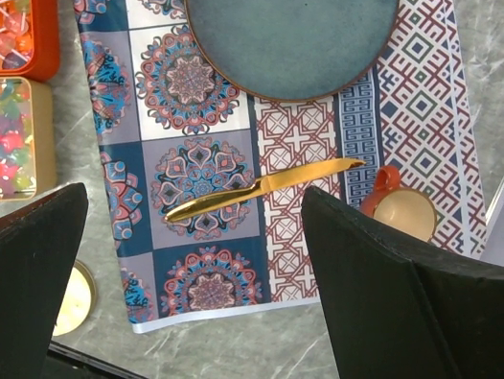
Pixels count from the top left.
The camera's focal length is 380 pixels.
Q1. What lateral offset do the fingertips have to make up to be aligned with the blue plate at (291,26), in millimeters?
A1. Right by 92 mm.

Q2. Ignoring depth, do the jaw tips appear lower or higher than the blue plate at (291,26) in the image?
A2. Lower.

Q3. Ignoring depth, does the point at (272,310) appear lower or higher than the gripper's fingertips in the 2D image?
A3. Lower.

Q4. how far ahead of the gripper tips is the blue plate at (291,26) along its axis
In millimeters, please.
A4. About 260 mm.

